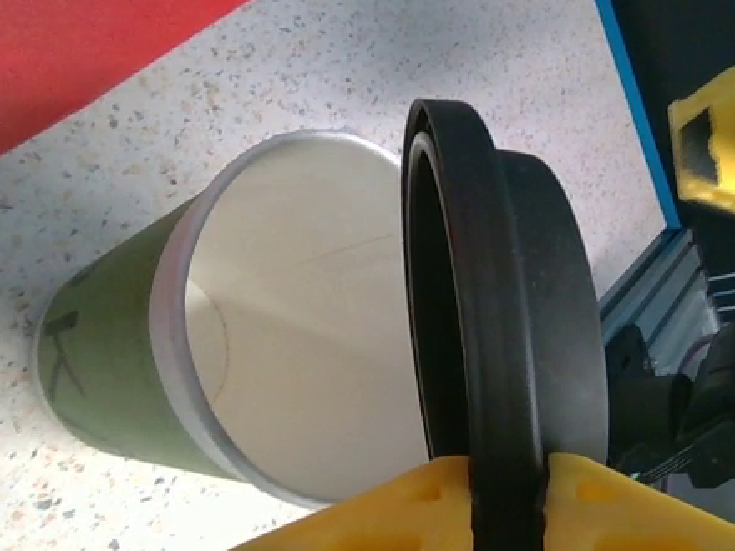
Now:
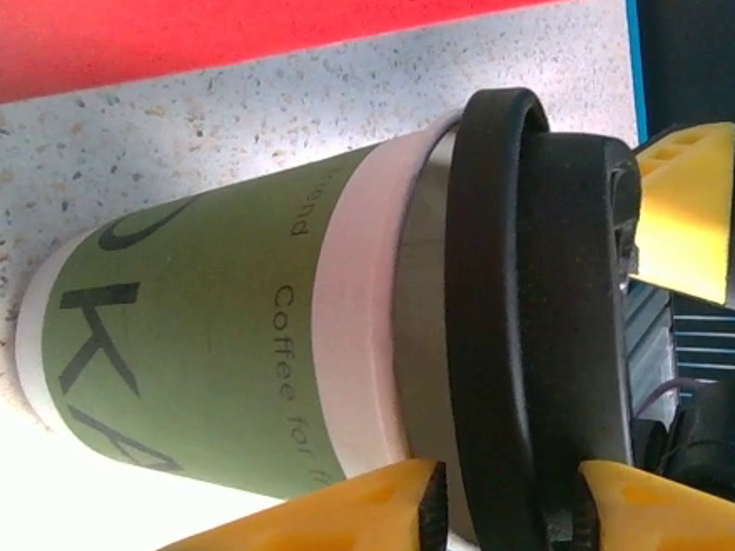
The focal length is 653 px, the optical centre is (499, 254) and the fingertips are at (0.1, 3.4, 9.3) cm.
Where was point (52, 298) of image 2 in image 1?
[41, 330]
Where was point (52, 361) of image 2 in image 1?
[44, 378]
